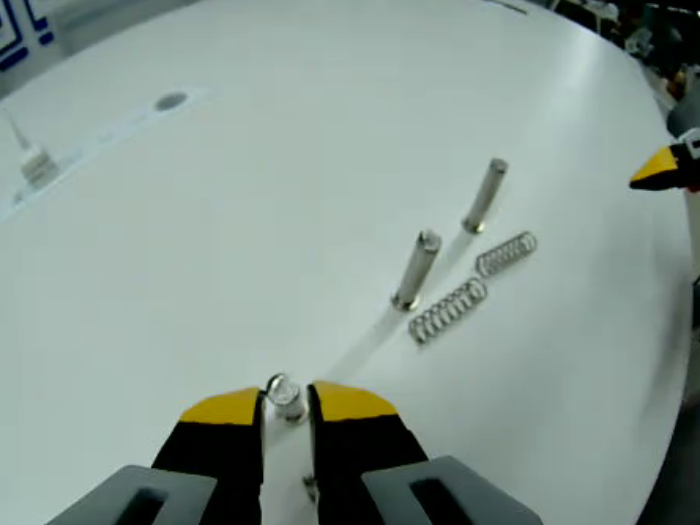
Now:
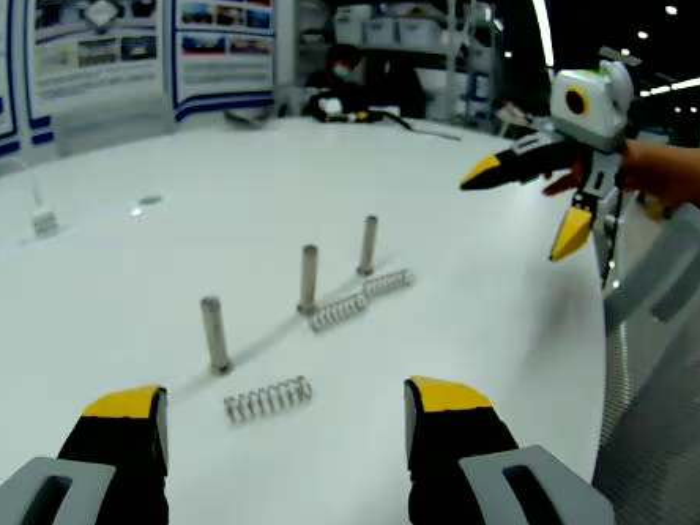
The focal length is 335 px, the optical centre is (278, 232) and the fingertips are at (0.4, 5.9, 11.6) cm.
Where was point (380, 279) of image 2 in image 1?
[496, 249]
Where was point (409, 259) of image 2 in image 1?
[519, 202]
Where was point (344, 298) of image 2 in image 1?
[454, 290]
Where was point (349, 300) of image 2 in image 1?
[461, 292]
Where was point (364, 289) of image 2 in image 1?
[478, 266]
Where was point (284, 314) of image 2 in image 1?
[375, 314]
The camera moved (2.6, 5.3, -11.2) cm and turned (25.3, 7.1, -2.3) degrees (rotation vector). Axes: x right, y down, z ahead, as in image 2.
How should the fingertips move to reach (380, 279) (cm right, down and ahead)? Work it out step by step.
Match in image 1: (496, 249)
Lens distortion: significant, but it mostly cancels in the depth
Corrected for the turn = (496, 249) rotated by (-25.3, -7.1, 2.3) degrees = (461, 413)
Disparity in y = 413 − 279 = 134 px
Pixels from centre = 413 − 232 = 181 px
Depth = (focal length × move down − pixels from centre × move ahead) ÷ disparity = (335 × 5.3 − 181 × (-11.2)) ÷ 134 = (1775.5 − (-2027.2)) ÷ 134 = 3802.7 ÷ 134 = 28.4 cm
Right of the camera ≈ 9.0 cm
Down from the camera ≈ 4.2 cm
From the fingertips = (right, down, depth) − fingertips = (9.0, 4.2, 28.4) − (0.4, 5.9, 11.6) = (8.6, -1.7, 16.8) cm
Is that point where the fingertips would close? no
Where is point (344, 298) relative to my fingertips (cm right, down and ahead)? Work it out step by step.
Match in image 1: (454, 290)
Lens distortion: significant, but it mostly cancels in the depth
Corrected for the turn = (454, 290) rotated by (-25.3, -7.1, 2.3) degrees = (427, 466)
Disparity in y = 466 − 298 = 168 px
Pixels from centre = 466 − 232 = 234 px
Depth = (focal length × move down − pixels from centre × move ahead) ÷ disparity = (335 × 5.3 − 234 × (-11.2)) ÷ 168 = (1775.5 − (-2620.8)) ÷ 168 = 4396.3 ÷ 168 = 26.2 cm
Right of the camera ≈ 5.3 cm
Down from the camera ≈ 5.4 cm
From the fingertips = (right, down, depth) − fingertips = (5.3, 5.4, 26.2) − (0.4, 5.9, 11.6) = (4.9, -0.5, 14.6) cm
Is that point where the fingertips would close? no
